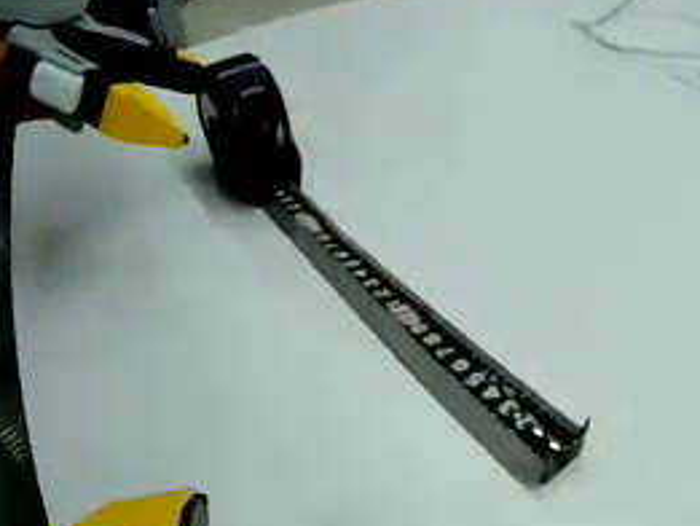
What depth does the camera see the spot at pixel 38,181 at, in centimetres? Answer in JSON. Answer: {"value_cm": 42.7}
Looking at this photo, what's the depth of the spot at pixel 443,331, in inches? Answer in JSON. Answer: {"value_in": 9.8}
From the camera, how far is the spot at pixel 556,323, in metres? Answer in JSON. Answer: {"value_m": 0.255}
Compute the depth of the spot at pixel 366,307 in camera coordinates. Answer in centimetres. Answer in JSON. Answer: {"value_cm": 27.3}
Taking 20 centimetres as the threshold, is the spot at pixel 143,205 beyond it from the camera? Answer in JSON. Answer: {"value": true}
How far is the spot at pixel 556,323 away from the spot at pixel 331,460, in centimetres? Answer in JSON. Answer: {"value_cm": 12.3}
